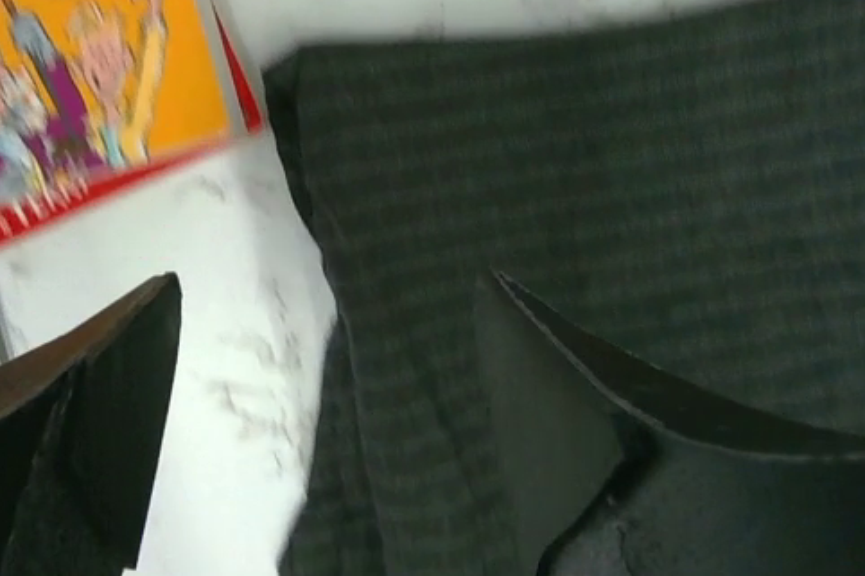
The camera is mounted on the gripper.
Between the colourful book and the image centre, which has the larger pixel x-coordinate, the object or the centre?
the centre
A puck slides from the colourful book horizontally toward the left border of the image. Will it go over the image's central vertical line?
no
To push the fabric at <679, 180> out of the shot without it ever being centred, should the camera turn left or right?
left
